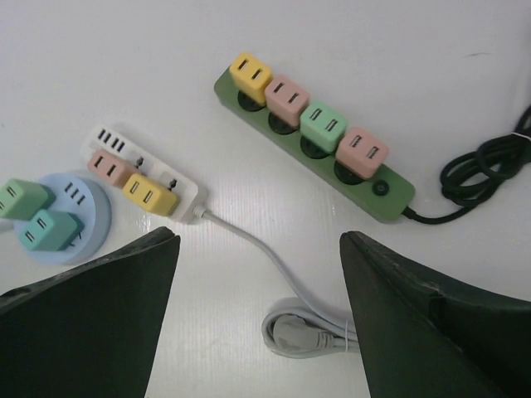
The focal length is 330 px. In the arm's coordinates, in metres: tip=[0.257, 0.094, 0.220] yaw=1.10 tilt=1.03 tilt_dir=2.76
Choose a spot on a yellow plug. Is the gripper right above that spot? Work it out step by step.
Yellow plug: at (141, 190)
Spot straight below the gripper: (290, 242)
Gap right in the picture ~ -0.141 m
Gap up in the picture ~ 0.050 m
Picture right, in the arm's axes = (cos(yaw), sin(yaw)) = (cos(1.10), sin(1.10)) = (0.454, 0.891)
Picture up, in the arm's axes = (-sin(yaw), cos(yaw)) = (-0.891, 0.454)
Move = gap right * picture right + gap up * picture up = -0.141 * (0.454, 0.891) + 0.050 * (-0.891, 0.454) = (-0.109, -0.103) m
Target = tip + move = (0.257, 0.094) + (-0.109, -0.103) = (0.148, -0.009) m
Distance to move = sqrt((-0.109)**2 + (-0.103)**2) = 0.150 m
Lined up (within 0.02 m)? 0.150 >= 0.02, so no
